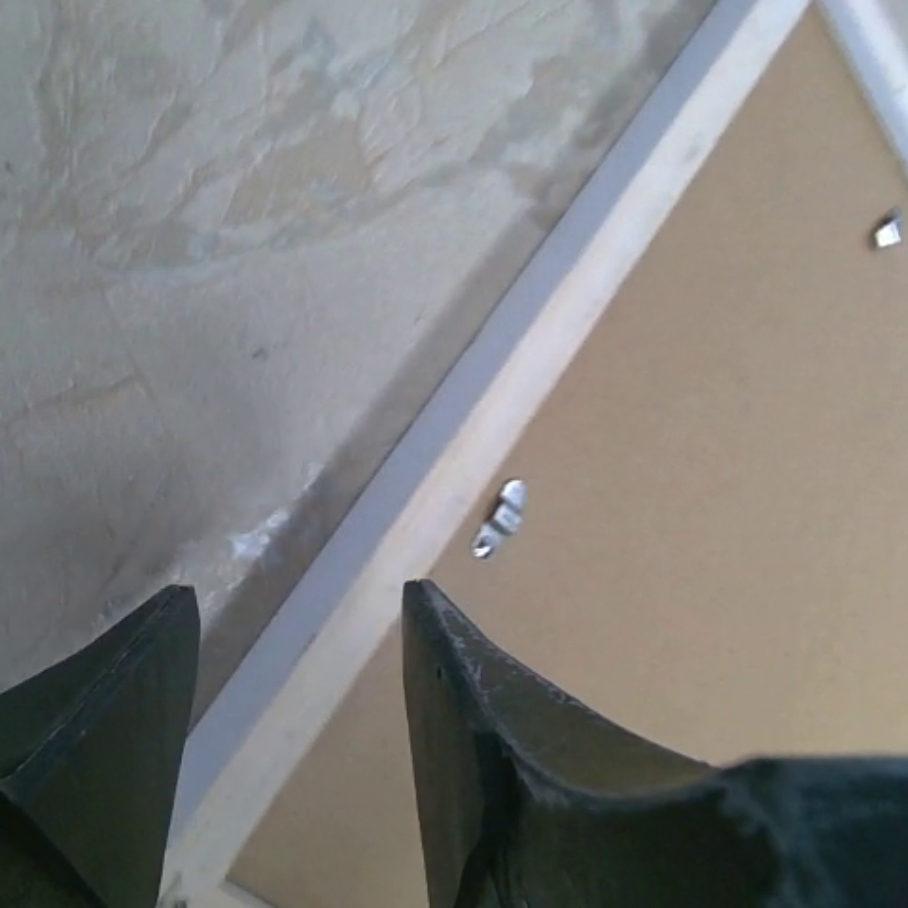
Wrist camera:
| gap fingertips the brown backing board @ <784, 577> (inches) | 8 |
